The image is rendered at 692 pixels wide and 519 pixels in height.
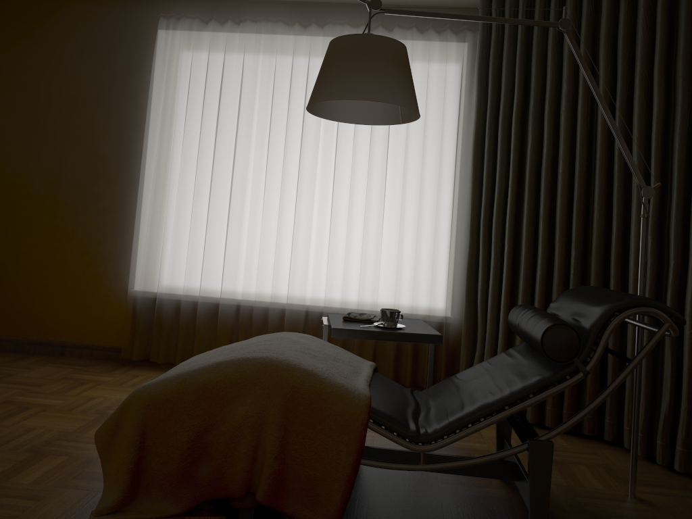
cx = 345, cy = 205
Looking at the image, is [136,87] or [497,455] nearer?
[497,455]

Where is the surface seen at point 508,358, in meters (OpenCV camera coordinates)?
(0.62, 0.58, 2.26)

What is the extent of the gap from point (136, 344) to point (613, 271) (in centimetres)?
286

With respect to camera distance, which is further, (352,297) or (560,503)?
(352,297)

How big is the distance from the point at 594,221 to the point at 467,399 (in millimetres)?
1459

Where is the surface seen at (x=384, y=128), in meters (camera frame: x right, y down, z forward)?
(0.24, -0.49, 3.79)

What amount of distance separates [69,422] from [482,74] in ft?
9.46

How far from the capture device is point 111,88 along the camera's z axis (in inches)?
160

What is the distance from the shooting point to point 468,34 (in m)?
3.78

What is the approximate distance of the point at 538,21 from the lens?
240 centimetres

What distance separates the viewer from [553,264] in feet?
10.6

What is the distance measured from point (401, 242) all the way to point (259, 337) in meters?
1.50

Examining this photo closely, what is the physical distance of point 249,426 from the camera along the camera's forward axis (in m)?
1.87

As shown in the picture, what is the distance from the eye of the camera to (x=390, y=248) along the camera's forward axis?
3.76 metres

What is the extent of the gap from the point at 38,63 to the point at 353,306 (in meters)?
2.73

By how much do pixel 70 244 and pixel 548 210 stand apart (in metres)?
3.06

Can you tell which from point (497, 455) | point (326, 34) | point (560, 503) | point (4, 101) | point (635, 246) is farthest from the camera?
point (4, 101)

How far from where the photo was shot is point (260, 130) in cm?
385

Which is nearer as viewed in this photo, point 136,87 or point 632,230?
point 632,230

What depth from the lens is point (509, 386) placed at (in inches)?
76.2

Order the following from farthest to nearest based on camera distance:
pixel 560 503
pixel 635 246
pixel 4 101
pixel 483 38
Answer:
pixel 4 101 → pixel 483 38 → pixel 635 246 → pixel 560 503

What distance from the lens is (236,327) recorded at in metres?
3.82

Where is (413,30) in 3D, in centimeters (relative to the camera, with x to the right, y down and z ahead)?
(43, -112, 381)
